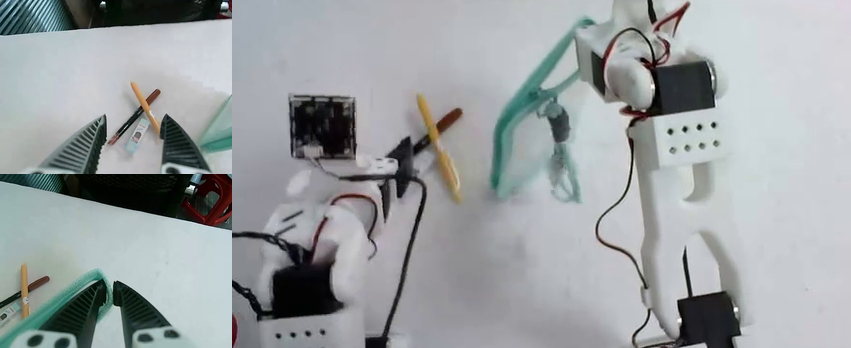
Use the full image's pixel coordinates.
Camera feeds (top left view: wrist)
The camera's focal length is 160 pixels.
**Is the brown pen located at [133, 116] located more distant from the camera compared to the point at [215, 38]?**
Nope.

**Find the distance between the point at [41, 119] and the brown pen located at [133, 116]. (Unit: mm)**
It comes to 157 millimetres.

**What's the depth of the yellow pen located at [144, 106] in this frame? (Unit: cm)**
The depth is 24.3 centimetres.

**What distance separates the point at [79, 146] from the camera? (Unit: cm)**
Maybe 9.0 centimetres.

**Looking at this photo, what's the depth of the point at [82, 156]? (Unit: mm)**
Looks like 85 millimetres.

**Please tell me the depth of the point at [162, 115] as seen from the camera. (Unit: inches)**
10.1 inches.

